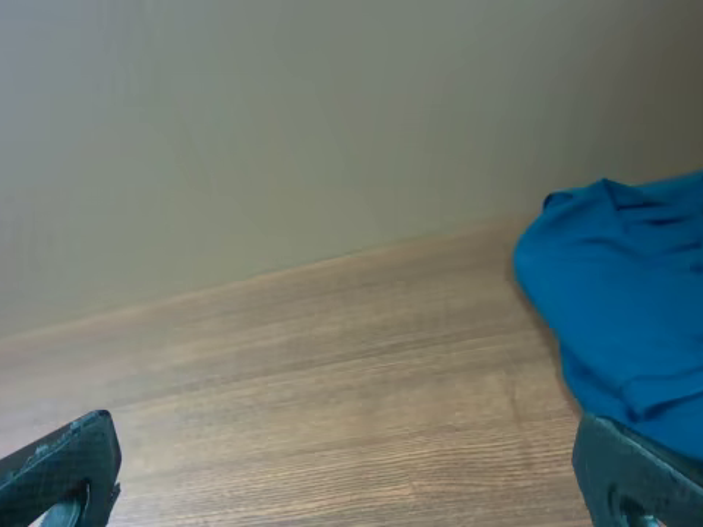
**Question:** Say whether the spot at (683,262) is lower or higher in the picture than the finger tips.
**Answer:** In the picture, the spot at (683,262) appears higher than the finger tips.

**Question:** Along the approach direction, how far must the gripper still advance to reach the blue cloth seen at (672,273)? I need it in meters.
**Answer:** In the gripper's forward direction, the gap from the tips to the blue cloth seen at (672,273) measures 0.263 m.

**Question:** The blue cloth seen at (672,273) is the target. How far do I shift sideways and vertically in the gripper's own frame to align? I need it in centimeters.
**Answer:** To center the blue cloth seen at (672,273) on the tool axis, the gripper moves 24.5 cm right and 9.0 cm down.

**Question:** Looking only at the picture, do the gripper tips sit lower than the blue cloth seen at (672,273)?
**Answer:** Yes.

